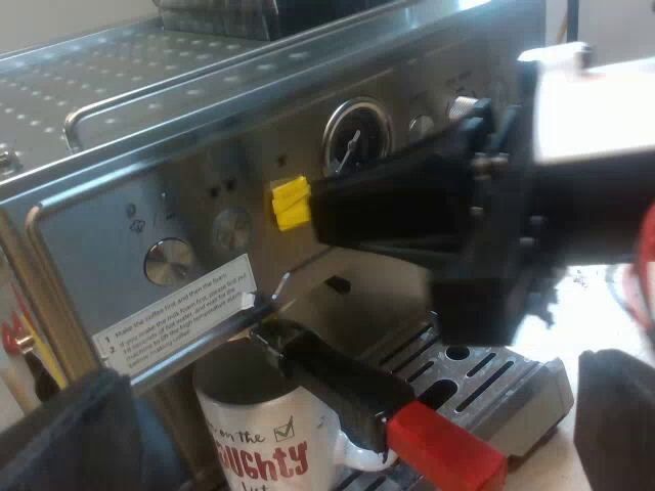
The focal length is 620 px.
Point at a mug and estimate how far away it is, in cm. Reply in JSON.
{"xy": [280, 440], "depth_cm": 35.3}
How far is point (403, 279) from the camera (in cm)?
51.6
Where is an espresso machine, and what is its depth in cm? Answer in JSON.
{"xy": [150, 140], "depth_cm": 21.8}
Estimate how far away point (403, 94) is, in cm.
29.4
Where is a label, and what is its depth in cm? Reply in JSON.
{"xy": [150, 335], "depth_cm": 24.2}
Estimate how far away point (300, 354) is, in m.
0.30
